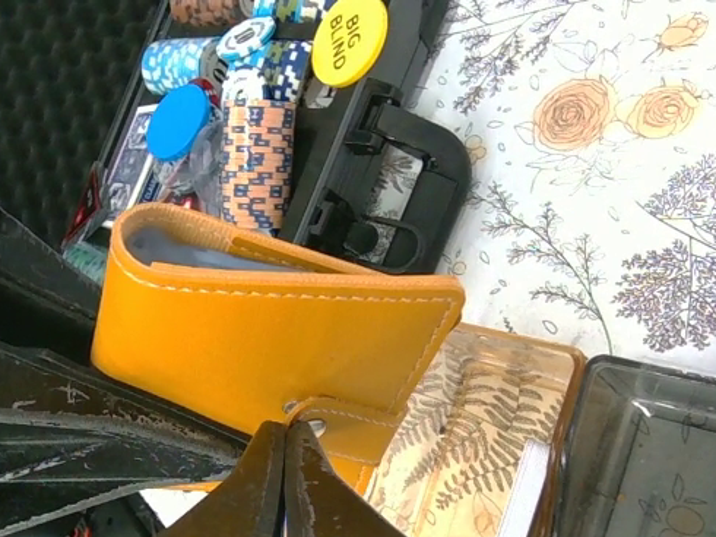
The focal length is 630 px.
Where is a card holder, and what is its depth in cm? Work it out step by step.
Location: (306, 344)
Opposite edges: (110, 247), (413, 387)
Span in pixels = √((413 − 110)² + (387 − 247)²) = 334 px
Real span ≈ 6.8 cm
Depth = focal length × real span / span in pixels = 630 × 6.8 / 334 = 12.8 cm
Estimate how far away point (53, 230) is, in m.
0.48
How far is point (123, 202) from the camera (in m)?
0.42
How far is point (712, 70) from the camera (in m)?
0.28
